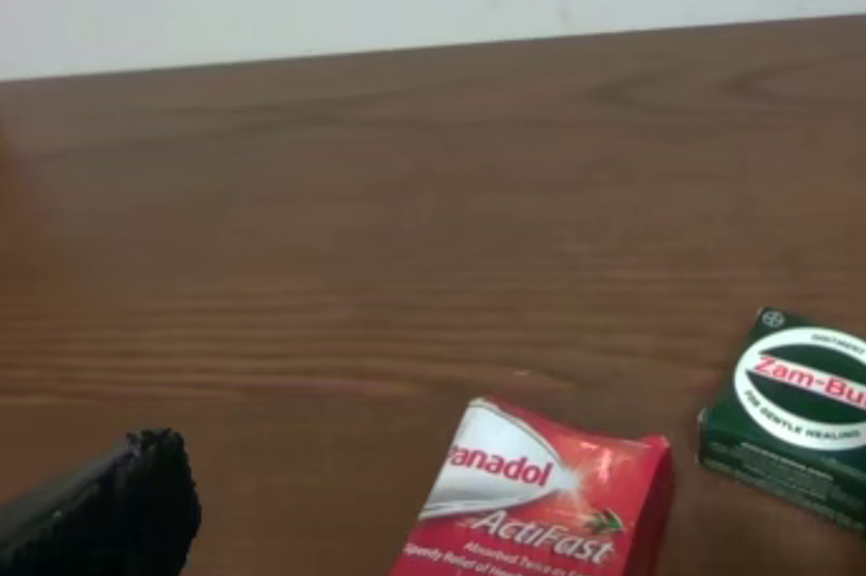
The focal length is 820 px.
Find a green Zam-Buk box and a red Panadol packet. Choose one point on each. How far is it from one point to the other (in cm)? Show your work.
Green Zam-Buk box: pixel (809, 418), depth ≈ 26.7 cm
Red Panadol packet: pixel (534, 539), depth ≈ 22.9 cm
Gap across the image ≈ 9.2 cm
Depth gap = 26.7 − 22.9 = 3.8 cm
Straight-line distance = √(gap across the image² + depth gap²) = √(9.2² + 3.8²) = 10.0 cm
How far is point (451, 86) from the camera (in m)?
0.573
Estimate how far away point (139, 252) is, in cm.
44.0
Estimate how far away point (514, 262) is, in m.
0.394
